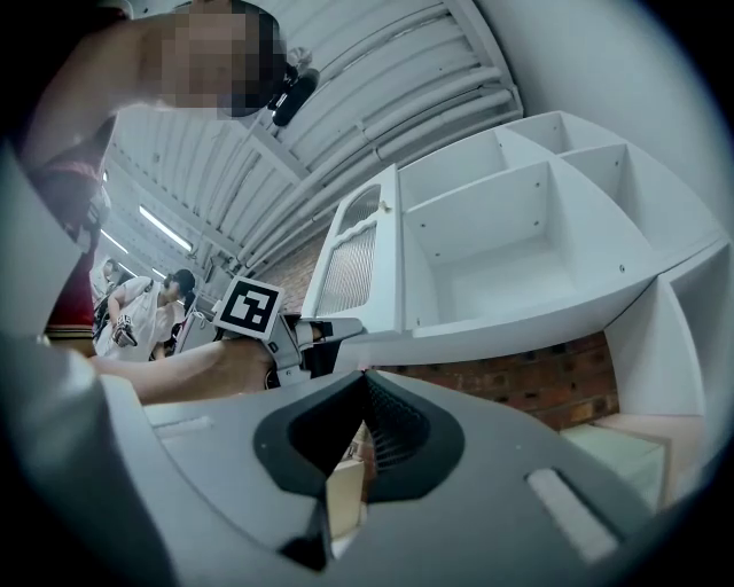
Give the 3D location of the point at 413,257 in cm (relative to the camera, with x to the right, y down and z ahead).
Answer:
(10.7, -7.8, 39.9)

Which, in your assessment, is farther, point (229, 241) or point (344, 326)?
point (229, 241)

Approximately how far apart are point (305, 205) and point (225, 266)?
253.5 cm

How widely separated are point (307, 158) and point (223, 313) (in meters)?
1.829

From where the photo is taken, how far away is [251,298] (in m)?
0.174

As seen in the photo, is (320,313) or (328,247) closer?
(320,313)

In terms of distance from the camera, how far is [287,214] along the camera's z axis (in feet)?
6.034

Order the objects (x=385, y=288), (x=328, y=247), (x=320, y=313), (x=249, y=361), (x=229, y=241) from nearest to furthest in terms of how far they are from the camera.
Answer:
(x=249, y=361) < (x=385, y=288) < (x=320, y=313) < (x=328, y=247) < (x=229, y=241)

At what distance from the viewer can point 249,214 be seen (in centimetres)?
197.8

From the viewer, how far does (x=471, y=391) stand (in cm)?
37.7

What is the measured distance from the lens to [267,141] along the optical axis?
1.116m

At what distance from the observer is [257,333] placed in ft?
0.526

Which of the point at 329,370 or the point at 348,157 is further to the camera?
the point at 348,157

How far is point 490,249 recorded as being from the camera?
0.473m

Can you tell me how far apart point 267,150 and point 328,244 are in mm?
1411

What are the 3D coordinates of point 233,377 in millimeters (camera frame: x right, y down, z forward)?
(-144, 94, 146)

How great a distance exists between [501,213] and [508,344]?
1.077 ft

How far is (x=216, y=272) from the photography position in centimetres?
275.9

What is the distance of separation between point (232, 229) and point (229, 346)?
3.029 metres

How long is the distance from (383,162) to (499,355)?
131.8 cm

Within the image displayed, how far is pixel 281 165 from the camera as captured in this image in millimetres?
1257

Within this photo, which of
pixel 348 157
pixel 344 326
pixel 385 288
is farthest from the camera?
pixel 348 157

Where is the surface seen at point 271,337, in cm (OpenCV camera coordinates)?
(-10.4, 5.1, 16.7)
